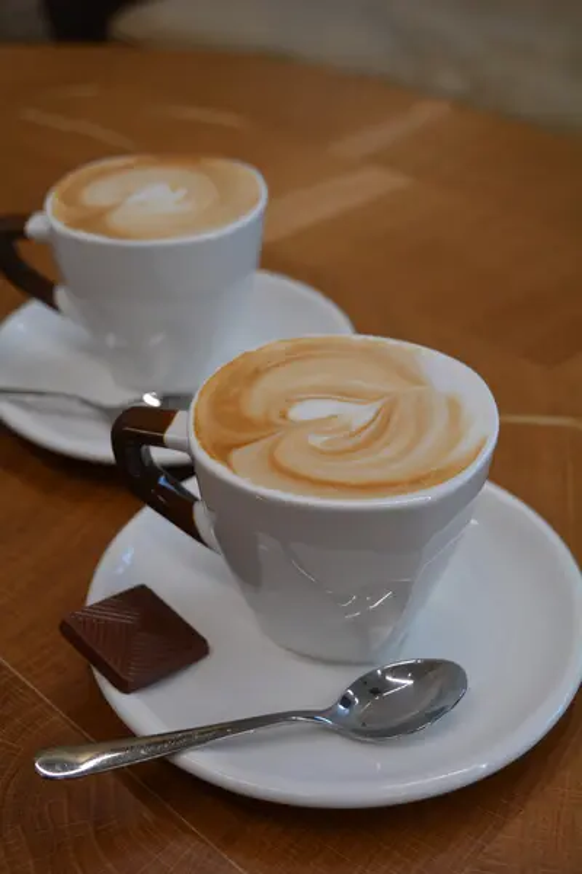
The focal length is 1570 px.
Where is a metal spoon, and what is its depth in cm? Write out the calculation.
Location: (347, 717)
Edge pixels: (35, 766), (466, 685)
Apparent span = sqrt((466 - 35)**2 + (766 - 685)**2) = 439 px
Real span ~ 13.1 cm
Depth = focal length * real span / apparent span = 1570 * 13.1 / 439 = 46.8 cm
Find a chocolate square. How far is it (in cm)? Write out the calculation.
Location: (134, 638)
Edge pixels: (60, 625), (207, 651)
Apparent span = sqrt((207 - 60)**2 + (651 - 625)**2) = 149 px
Real span ~ 4.7 cm
Depth = focal length * real span / apparent span = 1570 * 4.7 / 149 = 49.5 cm
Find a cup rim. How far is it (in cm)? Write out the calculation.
Location: (352, 503)
Edge pixels: (195, 462), (495, 445)
Apparent span = sqrt((495 - 195)**2 + (462 - 445)**2) = 300 px
Real span ~ 8.6 cm
Depth = focal length * real span / apparent span = 1570 * 8.6 / 300 = 45.0 cm
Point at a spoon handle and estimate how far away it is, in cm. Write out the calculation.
Location: (149, 746)
Edge pixels: (35, 766), (317, 714)
Apparent span = sqrt((317 - 35)**2 + (766 - 714)**2) = 287 px
Real span ~ 8.2 cm
Depth = focal length * real span / apparent span = 1570 * 8.2 / 287 = 44.9 cm
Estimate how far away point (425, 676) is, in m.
0.480
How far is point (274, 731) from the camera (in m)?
0.463
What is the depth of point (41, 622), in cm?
52.3
